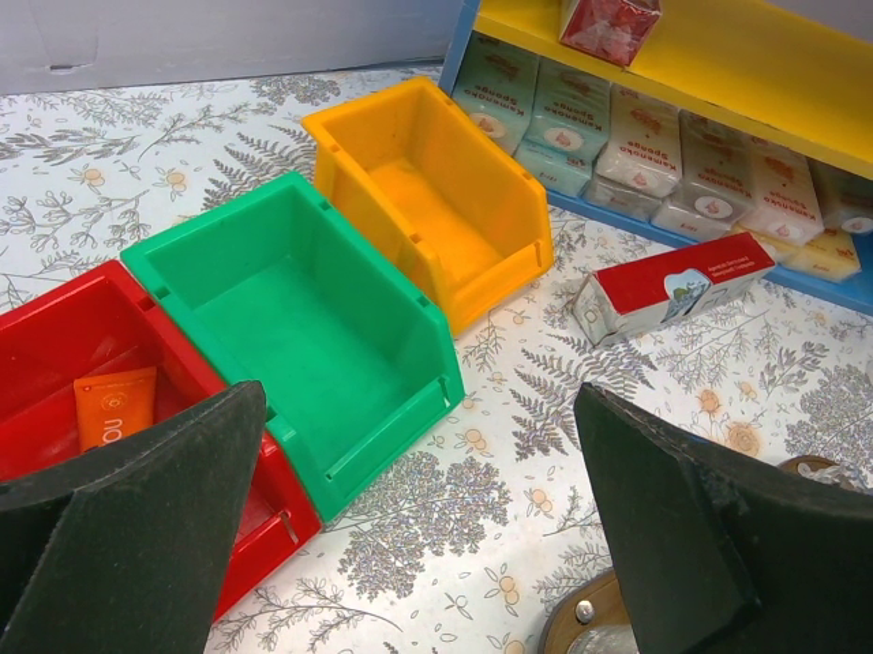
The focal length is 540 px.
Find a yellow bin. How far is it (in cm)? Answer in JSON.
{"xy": [453, 211], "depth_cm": 46.4}
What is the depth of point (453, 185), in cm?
45.2
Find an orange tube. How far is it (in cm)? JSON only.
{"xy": [113, 402], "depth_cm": 31.1}
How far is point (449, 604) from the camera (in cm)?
31.7
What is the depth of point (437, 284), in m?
0.348
